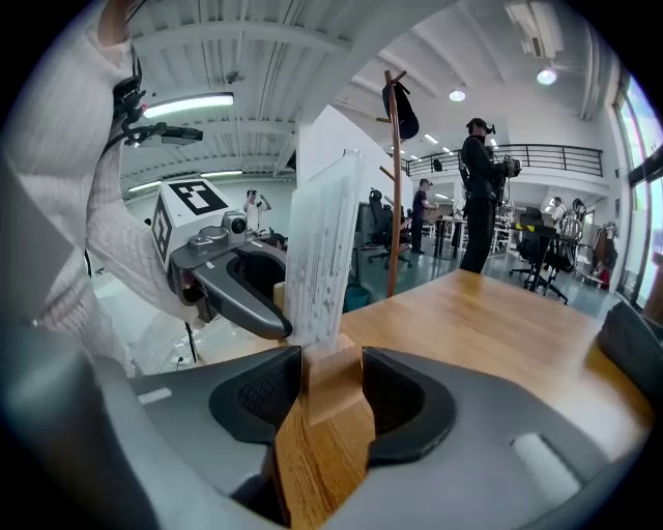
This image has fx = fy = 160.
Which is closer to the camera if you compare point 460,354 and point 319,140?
Point 460,354
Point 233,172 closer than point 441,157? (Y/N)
Y
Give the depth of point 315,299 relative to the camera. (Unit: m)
Around 0.10m
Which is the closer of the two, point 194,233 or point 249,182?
Point 194,233
